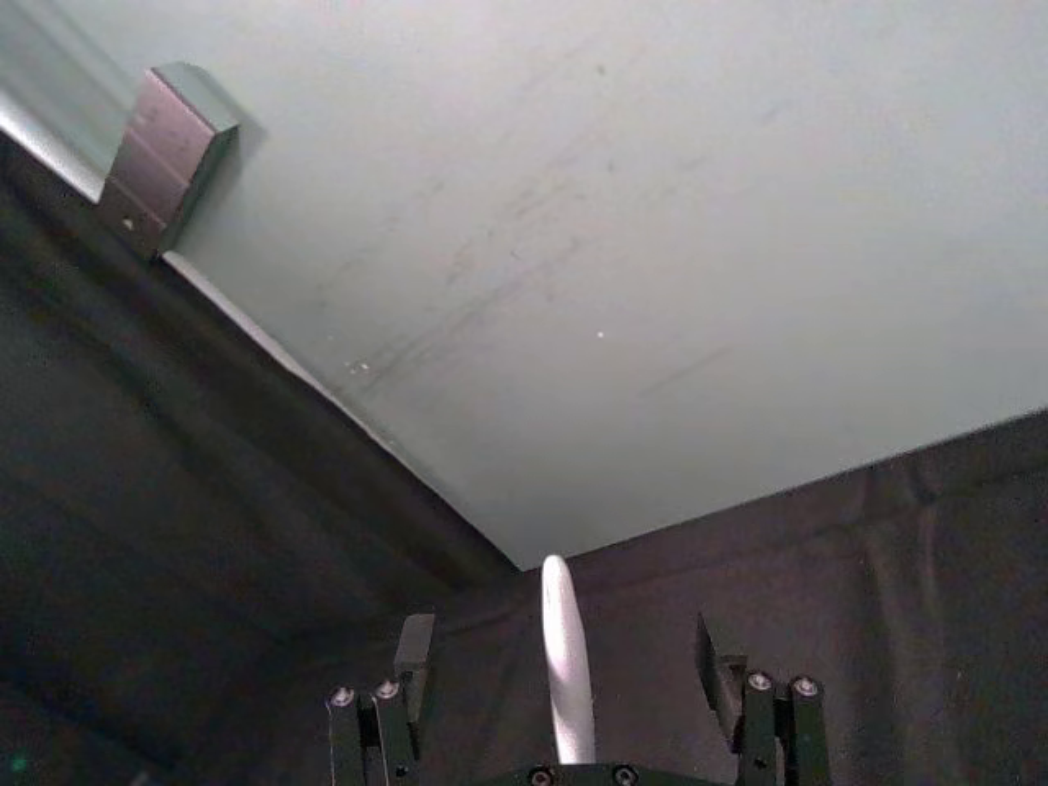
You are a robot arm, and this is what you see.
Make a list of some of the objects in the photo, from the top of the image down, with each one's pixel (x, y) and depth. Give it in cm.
1. metal block: [179, 130], 70.5 cm
2. black curtain: [177, 506], 87.0 cm
3. black curtain: [914, 587], 28.9 cm

